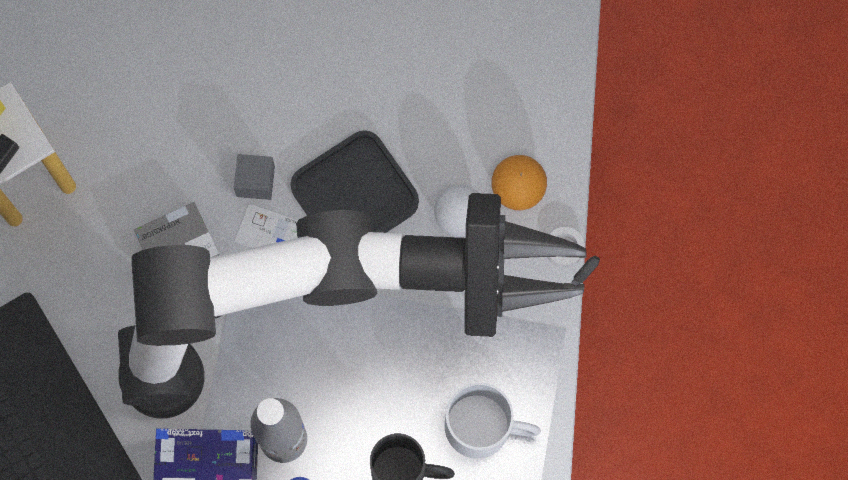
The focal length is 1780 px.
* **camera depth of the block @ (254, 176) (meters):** 2.27
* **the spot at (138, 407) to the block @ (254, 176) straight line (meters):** 0.32
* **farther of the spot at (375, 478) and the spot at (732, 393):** spot at (732, 393)
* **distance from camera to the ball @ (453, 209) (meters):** 2.24
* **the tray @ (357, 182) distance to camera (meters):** 2.31
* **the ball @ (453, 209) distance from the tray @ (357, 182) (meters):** 0.15
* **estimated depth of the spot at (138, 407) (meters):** 2.21
